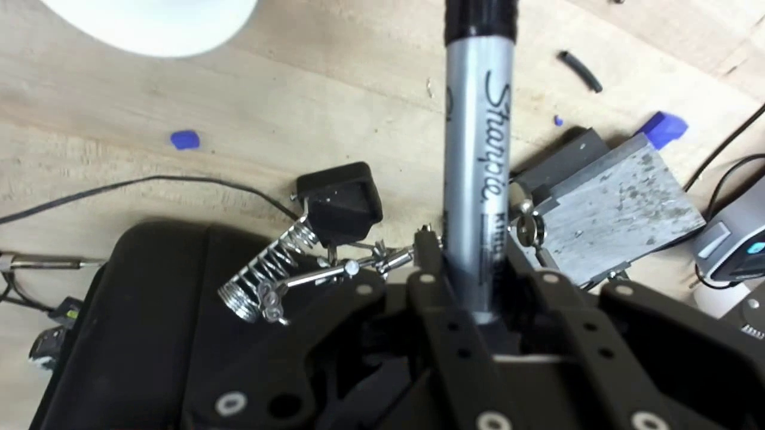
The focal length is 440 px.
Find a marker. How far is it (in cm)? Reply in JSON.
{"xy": [482, 20], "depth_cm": 12.4}
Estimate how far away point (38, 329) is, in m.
0.440
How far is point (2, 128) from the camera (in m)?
0.262
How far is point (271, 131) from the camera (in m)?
0.289
